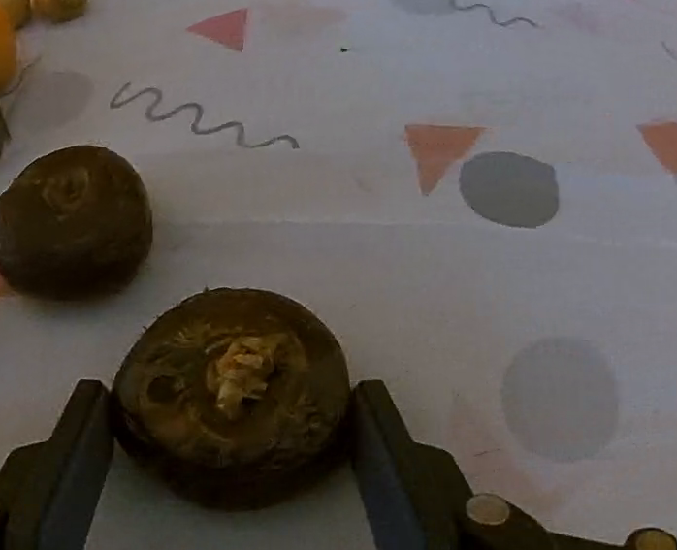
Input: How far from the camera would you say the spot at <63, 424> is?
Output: 9.5 cm
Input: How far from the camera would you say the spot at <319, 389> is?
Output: 10.9 cm
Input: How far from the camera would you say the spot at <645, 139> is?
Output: 18.1 cm
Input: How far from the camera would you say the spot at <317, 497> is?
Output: 11.7 cm
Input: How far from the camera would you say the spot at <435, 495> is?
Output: 8.7 cm
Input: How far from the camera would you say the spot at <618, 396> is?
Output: 13.2 cm
